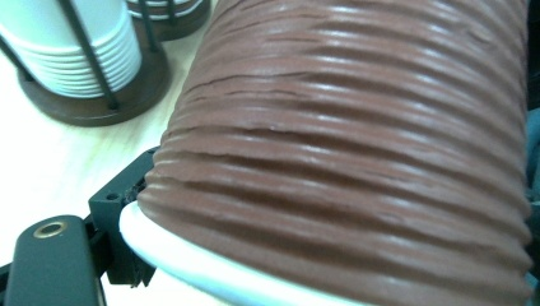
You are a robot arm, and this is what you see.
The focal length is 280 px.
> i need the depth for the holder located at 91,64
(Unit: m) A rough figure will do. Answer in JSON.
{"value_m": 0.16}
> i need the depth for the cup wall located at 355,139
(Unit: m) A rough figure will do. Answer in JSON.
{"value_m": 0.06}
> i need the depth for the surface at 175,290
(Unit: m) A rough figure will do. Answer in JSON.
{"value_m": 0.17}
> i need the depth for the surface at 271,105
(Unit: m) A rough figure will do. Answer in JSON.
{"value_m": 0.06}
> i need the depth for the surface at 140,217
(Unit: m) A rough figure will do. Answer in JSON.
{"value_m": 0.06}
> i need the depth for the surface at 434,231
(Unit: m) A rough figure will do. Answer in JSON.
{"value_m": 0.05}
